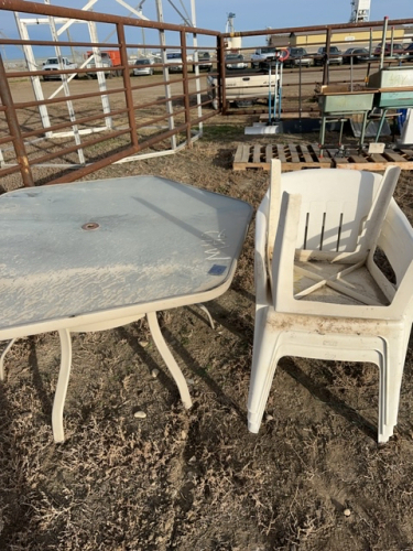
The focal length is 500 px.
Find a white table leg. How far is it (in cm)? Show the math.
Location: (62, 386)
Opposite edges: (56, 441), (66, 330)
Size in pixels = √((66 - 56)² + (441 - 330)²) = 111 px
Physical size ≈ 48.1 cm
Distance from the camera = focal length × physical size / size in pixels = 500 × 48.1 / 111 = 216.7 cm
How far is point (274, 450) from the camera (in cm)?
209.3
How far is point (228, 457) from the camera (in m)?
2.064
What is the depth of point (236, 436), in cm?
213.7
